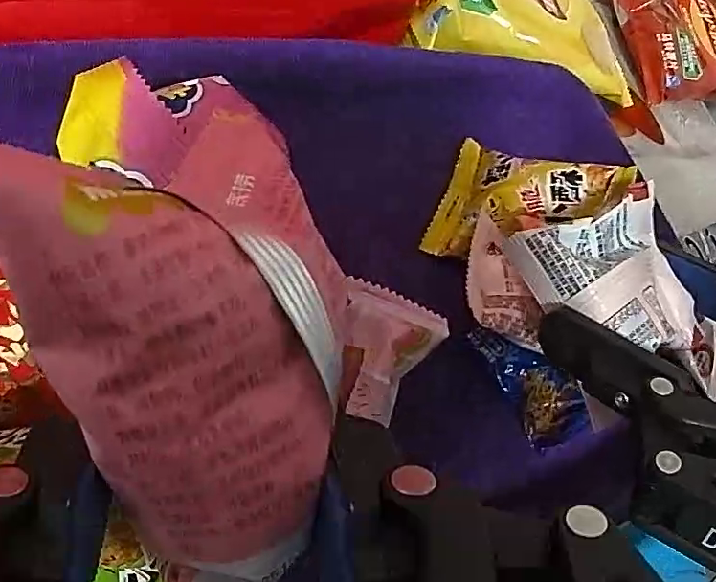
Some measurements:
please estimate depth for the spot at pixel <194, 453>
Round it.
Depth: 0.08 metres.
Along the viewing direction, how far away is the spot at pixel <53, 124>? Round it.
Somewhere near 0.19 metres.
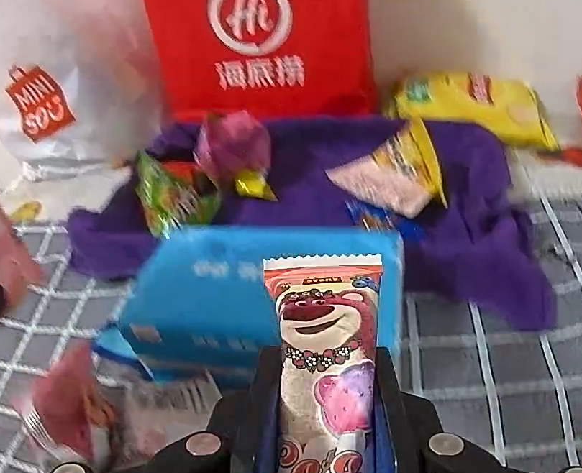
please estimate depth for the spot at pixel <100, 145>
Round it.
Depth: 0.49 metres.
Along the viewing direction, how far away is the spot at pixel <142, 26>? Round it.
Somewhere near 0.51 metres.
